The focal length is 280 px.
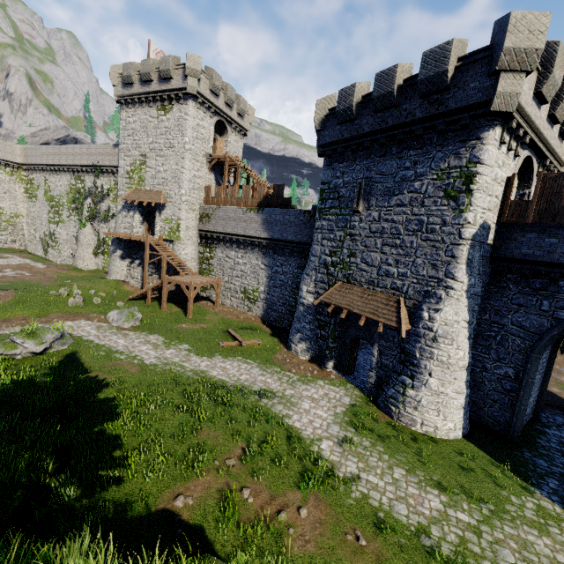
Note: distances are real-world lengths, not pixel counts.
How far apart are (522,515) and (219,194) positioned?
1177 inches

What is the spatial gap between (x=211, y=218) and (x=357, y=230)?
17622mm

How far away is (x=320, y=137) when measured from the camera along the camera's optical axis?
60.8ft

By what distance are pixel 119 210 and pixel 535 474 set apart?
38797 millimetres

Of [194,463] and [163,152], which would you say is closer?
[194,463]

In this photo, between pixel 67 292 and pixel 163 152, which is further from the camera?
pixel 163 152

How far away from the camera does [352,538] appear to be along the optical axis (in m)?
7.90

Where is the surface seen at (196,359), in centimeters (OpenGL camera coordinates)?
(-531, -482, -1761)

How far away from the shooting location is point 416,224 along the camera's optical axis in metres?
13.9

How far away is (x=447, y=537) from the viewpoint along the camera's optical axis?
829cm

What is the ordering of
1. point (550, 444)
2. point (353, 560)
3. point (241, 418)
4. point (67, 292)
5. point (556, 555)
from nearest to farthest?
point (353, 560) → point (556, 555) → point (241, 418) → point (550, 444) → point (67, 292)

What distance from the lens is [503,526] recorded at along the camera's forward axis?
8.85 meters

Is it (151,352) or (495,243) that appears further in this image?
(151,352)

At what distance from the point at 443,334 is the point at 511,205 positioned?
6.73 m

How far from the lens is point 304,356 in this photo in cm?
1955

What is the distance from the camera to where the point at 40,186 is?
42.4 metres

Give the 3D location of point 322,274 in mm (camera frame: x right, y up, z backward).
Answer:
(2704, 505, -19016)

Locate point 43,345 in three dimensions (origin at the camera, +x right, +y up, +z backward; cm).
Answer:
(-1307, -350, -1546)

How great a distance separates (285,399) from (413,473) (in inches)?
244

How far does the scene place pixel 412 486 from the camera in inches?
391

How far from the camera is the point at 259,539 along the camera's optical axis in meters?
7.59

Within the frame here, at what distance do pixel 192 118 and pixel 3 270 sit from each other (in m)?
28.0

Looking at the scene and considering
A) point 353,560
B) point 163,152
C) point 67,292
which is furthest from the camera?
point 163,152
